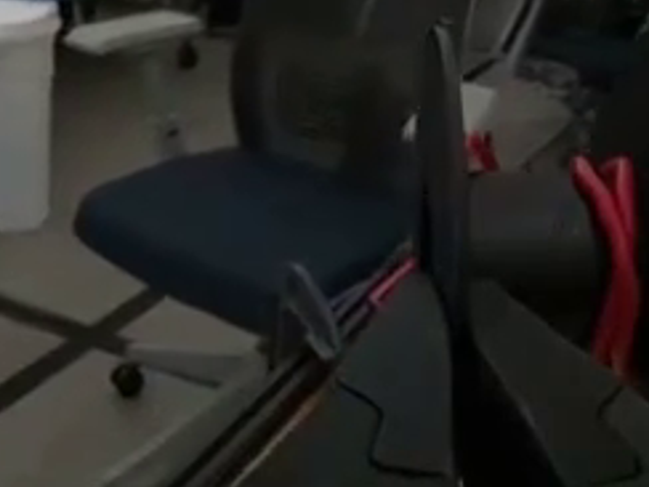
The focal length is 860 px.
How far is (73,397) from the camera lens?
5.874 ft

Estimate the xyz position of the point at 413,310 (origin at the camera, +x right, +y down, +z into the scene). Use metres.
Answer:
(0.010, 0.007, 0.094)

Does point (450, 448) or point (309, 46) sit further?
point (309, 46)

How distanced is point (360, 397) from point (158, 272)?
49.76 inches

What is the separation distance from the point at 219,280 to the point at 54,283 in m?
1.098

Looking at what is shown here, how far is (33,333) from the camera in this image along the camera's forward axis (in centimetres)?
198.6

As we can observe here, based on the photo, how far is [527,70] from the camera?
3.007 metres

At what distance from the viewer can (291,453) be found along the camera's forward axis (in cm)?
6.6

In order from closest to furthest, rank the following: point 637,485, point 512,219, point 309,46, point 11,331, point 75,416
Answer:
point 637,485 < point 512,219 < point 309,46 < point 75,416 < point 11,331

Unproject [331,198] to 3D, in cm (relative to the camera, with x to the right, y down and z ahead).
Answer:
(1.4, -7.9, 147.3)

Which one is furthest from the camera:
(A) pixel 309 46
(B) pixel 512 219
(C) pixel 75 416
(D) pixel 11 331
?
(D) pixel 11 331

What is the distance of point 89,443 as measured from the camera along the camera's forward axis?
1.664m

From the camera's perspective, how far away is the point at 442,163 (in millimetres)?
108

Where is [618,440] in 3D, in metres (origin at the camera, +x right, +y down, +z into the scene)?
(0.022, 0.015, 0.065)

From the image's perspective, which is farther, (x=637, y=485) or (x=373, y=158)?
(x=373, y=158)

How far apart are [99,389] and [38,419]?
5.29 inches

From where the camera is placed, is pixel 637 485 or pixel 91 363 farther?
pixel 91 363

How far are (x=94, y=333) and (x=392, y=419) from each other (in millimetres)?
2004

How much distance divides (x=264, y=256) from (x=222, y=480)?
0.809 metres

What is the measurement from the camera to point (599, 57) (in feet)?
9.304

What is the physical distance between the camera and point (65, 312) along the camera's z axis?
6.805 ft

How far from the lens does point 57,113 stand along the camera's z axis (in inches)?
128.10

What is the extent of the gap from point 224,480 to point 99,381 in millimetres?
1454
